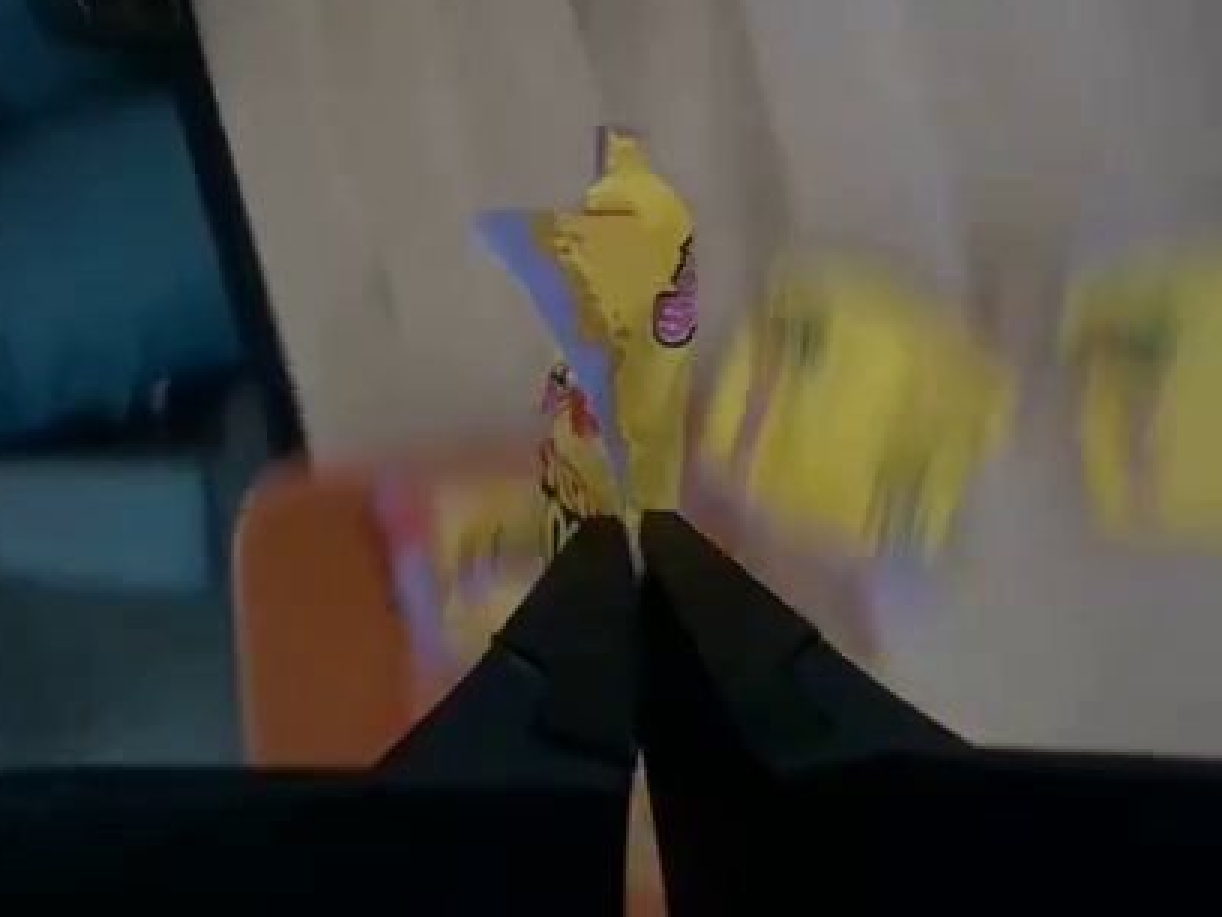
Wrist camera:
The width of the yellow candy packet located at 855,424 is 0.074 metres.
Seen from the camera, of the yellow candy packet located at 855,424 and the crinkly yellow packet located at 597,256 the further one is the yellow candy packet.
